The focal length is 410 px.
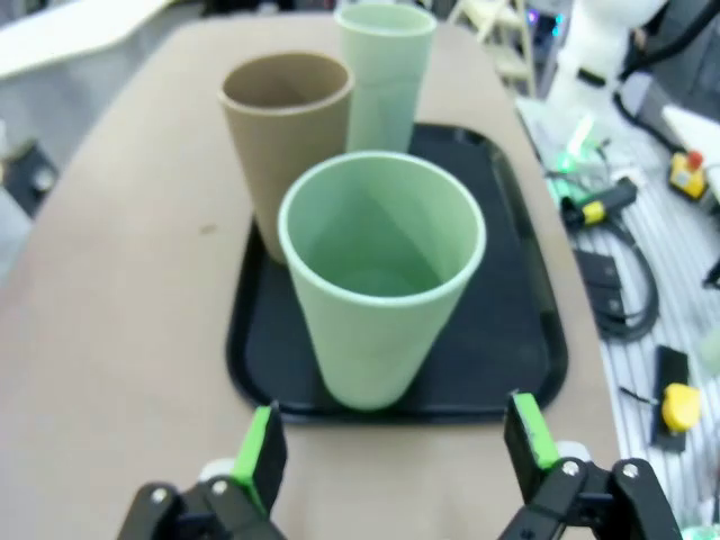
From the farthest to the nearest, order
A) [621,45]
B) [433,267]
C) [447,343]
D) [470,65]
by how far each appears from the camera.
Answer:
[470,65] > [621,45] > [447,343] > [433,267]

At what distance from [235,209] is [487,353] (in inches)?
10.37

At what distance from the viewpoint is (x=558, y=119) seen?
640 mm

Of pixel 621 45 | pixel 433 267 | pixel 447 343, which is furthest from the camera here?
pixel 621 45

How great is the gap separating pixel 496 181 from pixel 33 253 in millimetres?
501

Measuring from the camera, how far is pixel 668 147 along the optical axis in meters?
0.665

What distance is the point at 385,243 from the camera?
0.759ft

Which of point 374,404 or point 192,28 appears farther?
point 192,28

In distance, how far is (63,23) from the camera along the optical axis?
813 millimetres

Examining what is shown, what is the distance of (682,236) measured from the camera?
1.903ft

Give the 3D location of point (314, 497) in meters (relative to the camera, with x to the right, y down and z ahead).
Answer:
(-0.024, 0.140, 0.237)

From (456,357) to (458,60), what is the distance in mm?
538

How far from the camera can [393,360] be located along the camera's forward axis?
191 millimetres

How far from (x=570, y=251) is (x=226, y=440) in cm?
35.6

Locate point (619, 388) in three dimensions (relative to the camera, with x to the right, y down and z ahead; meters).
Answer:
(0.346, 0.142, 0.438)

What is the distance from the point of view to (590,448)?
0.849 ft

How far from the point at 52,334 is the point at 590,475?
372 mm

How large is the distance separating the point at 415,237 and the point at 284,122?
0.321 ft

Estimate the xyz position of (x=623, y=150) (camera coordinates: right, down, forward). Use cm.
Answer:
(56.1, -26.6, 68.5)

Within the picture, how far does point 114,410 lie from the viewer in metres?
0.254

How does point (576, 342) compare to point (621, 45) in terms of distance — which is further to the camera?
point (621, 45)

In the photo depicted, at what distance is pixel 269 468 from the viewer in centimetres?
11.2

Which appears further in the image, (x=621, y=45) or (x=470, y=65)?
(x=470, y=65)
